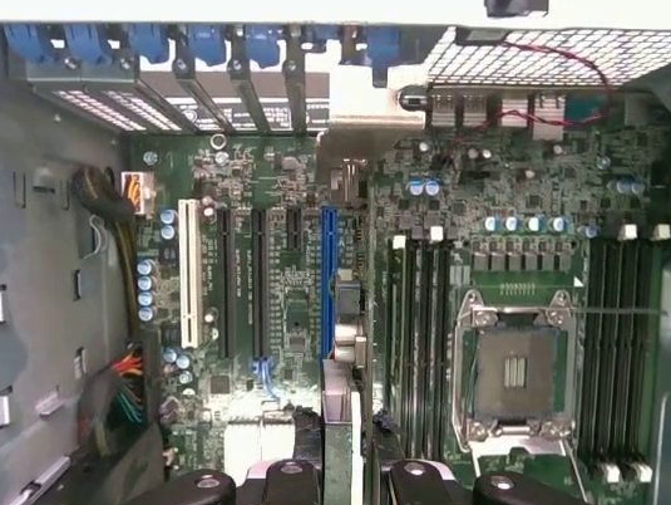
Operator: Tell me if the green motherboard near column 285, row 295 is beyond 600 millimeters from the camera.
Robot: No
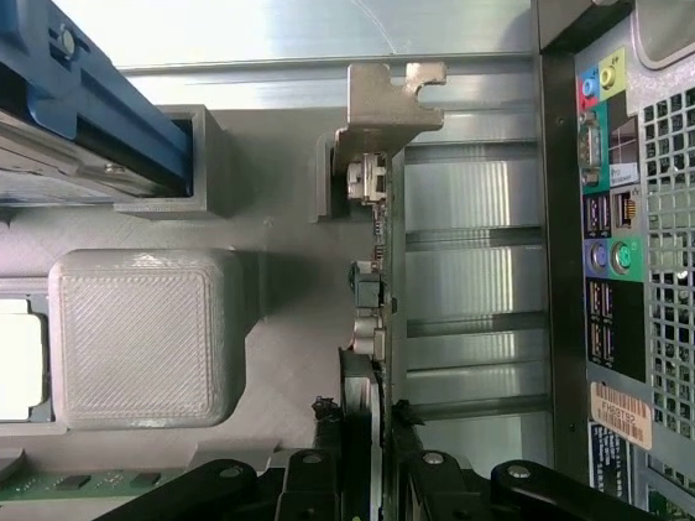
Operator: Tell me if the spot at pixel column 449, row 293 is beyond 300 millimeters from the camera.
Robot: No
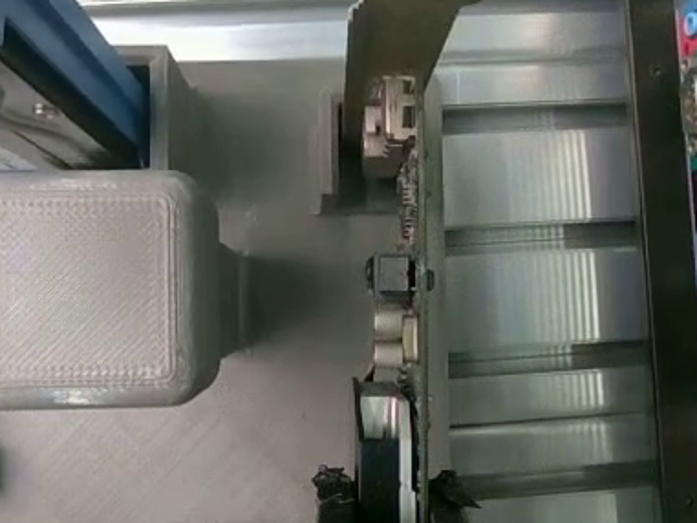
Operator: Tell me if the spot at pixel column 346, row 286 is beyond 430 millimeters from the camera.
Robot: No
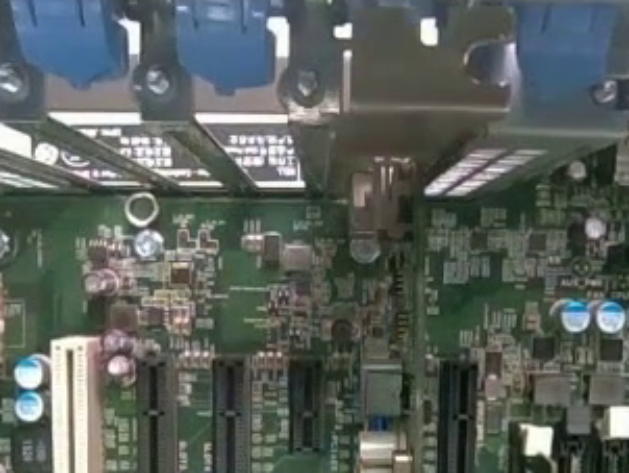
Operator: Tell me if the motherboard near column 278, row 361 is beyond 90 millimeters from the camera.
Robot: Yes
